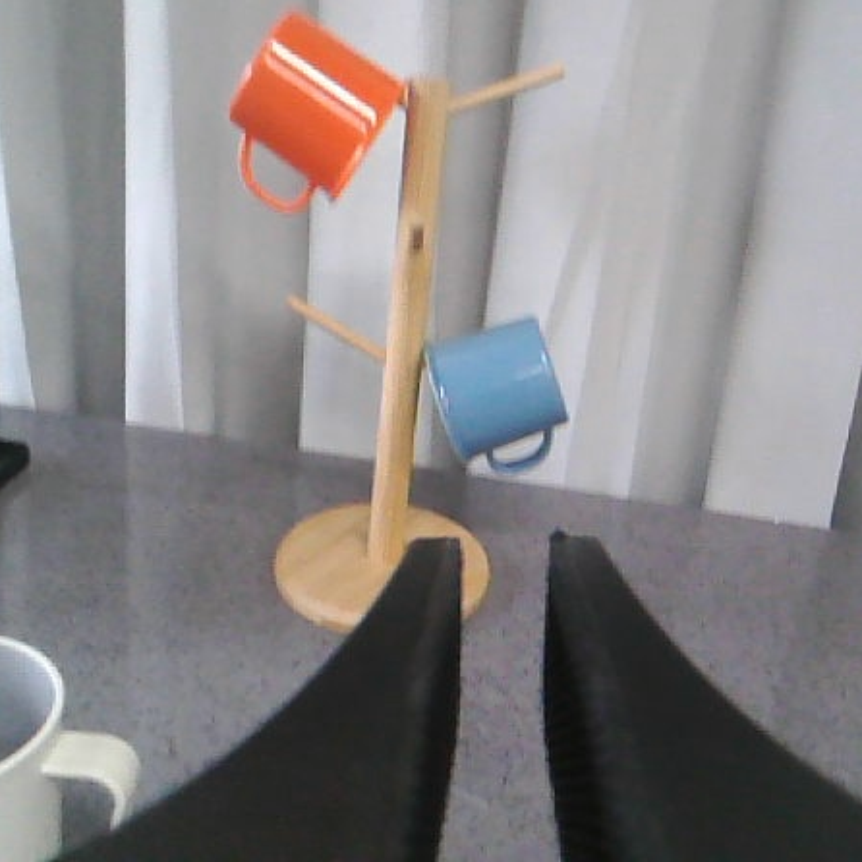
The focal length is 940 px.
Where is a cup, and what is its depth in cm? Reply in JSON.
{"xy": [493, 377], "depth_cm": 52.4}
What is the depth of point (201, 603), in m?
0.532
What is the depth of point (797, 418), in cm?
68.3
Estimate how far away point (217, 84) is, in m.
0.664
